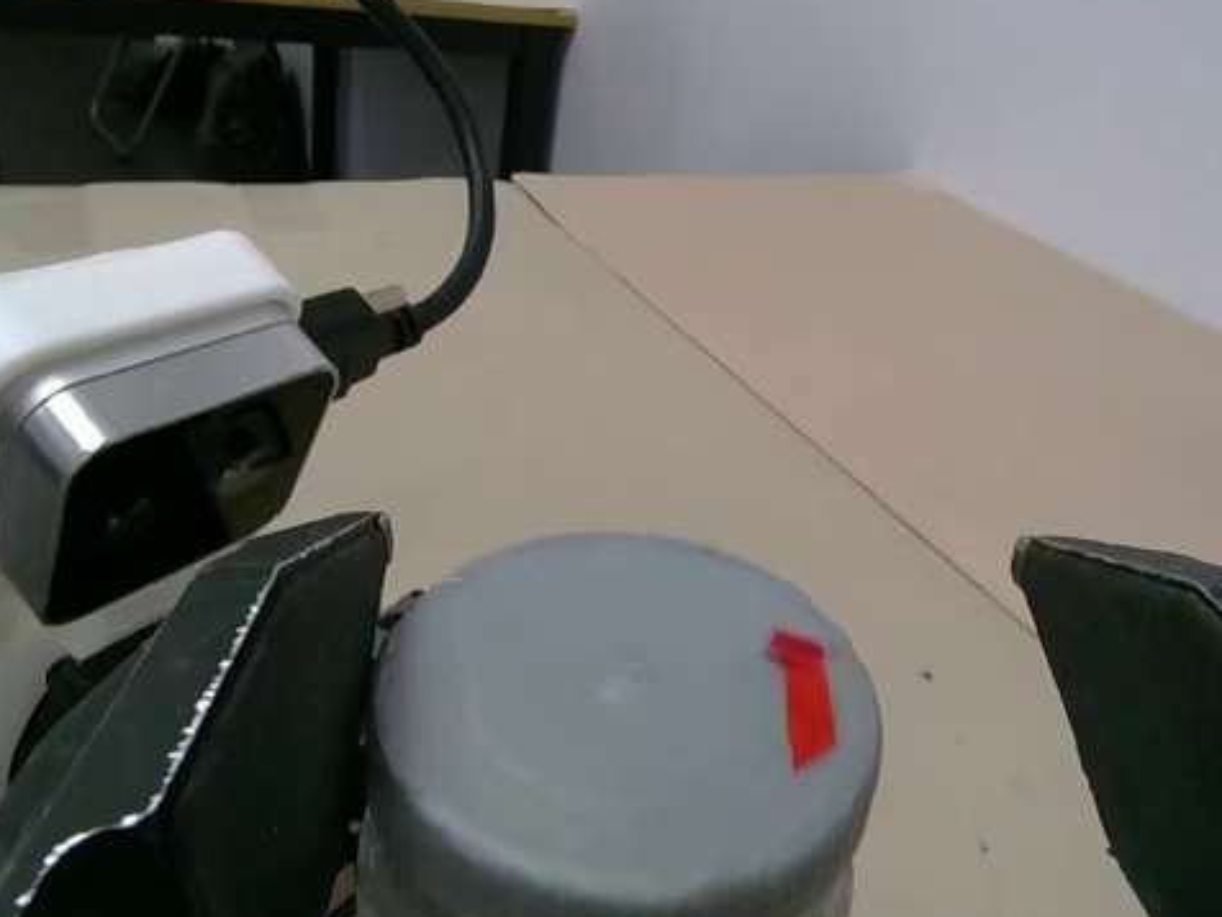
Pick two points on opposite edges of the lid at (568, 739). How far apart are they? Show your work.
Real span ≈ 4.3 cm
Edge pixels: (377, 728), (877, 759)
Apparent span = sqrt((877 - 377)^2 + (759 - 728)^2) = 501 px
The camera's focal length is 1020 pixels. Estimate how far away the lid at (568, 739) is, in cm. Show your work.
Depth = focal length * real span / apparent span = 1020 * 4.3 / 501 = 8.8 cm
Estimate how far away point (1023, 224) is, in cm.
79.0
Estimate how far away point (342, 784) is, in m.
0.08
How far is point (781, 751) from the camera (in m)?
0.09
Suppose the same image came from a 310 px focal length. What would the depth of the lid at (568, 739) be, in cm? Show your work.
Depth = focal length * real span / apparent span = 310 * 4.3 / 501 = 2.7 cm
